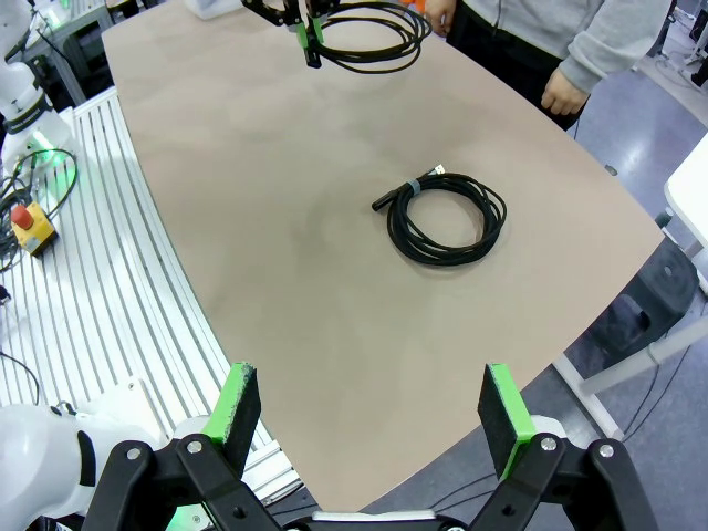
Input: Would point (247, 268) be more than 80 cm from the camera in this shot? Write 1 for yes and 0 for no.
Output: 0
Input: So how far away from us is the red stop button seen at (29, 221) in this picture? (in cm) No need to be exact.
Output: Around 57 cm
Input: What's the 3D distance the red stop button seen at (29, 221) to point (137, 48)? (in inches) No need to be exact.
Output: Around 18 in
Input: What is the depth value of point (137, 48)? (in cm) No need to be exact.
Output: Around 70 cm
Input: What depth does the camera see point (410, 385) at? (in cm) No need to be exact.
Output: Around 39 cm
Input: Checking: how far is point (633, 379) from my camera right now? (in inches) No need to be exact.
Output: Around 49 in
